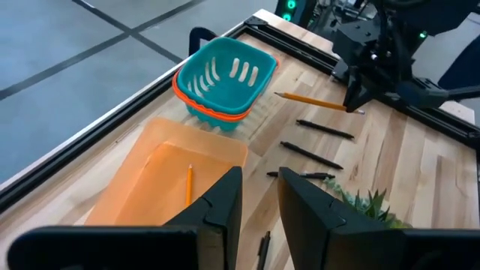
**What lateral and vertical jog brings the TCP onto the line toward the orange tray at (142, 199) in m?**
0.180 metres to the left, 0.186 metres down.

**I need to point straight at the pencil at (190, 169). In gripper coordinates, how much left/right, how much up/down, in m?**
0.107 metres to the left, 0.158 metres down.

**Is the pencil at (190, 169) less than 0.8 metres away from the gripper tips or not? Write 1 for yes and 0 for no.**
1

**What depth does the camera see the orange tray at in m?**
0.414 metres.

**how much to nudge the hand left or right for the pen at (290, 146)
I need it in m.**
0.095 metres to the right.

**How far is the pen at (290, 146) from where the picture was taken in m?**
0.530 metres.

